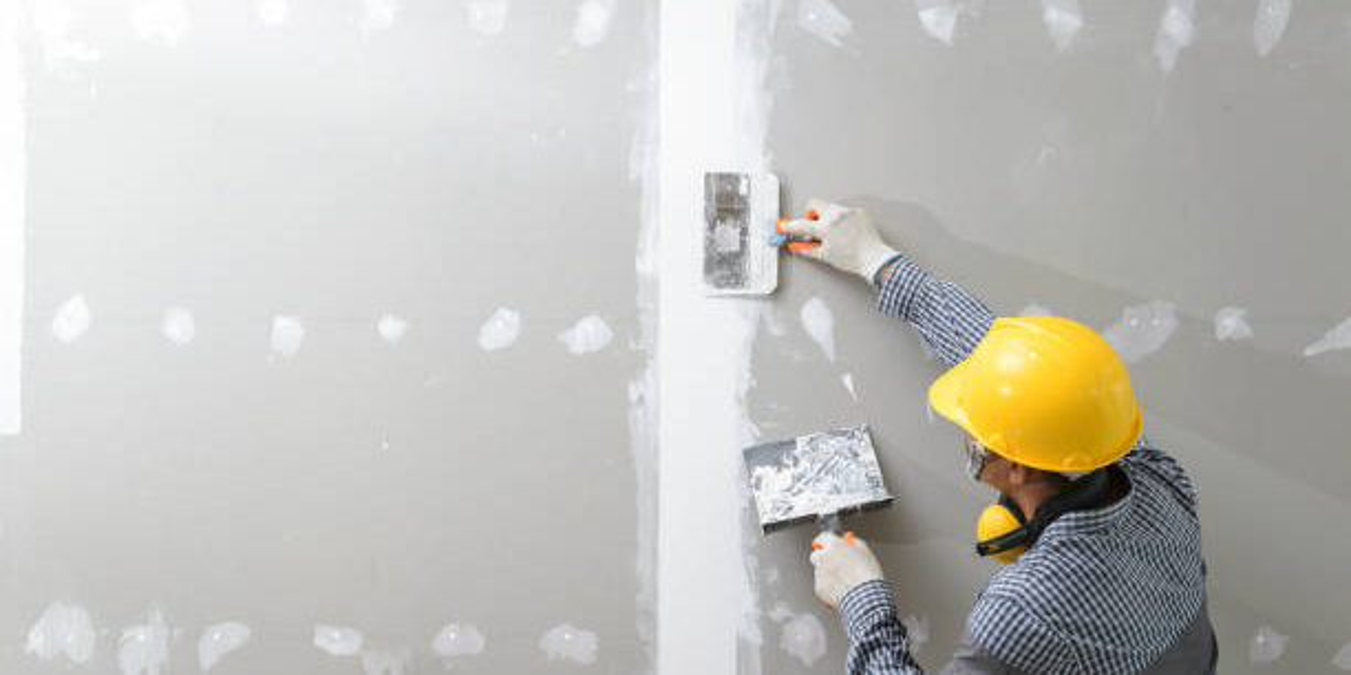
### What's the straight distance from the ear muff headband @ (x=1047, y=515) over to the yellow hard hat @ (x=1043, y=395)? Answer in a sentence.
The Euclidean distance from the ear muff headband @ (x=1047, y=515) to the yellow hard hat @ (x=1043, y=395) measures 0.15 metres.

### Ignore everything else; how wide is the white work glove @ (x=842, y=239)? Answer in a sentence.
The physical width of the white work glove @ (x=842, y=239) comes out to 0.09 metres.

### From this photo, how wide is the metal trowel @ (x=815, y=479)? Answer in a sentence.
From the image, the width of the metal trowel @ (x=815, y=479) is estimated at 0.20 metres.

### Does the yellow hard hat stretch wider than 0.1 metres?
Yes

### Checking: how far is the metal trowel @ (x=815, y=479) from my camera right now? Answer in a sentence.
The metal trowel @ (x=815, y=479) has a depth from the camera of 1.43 metres.

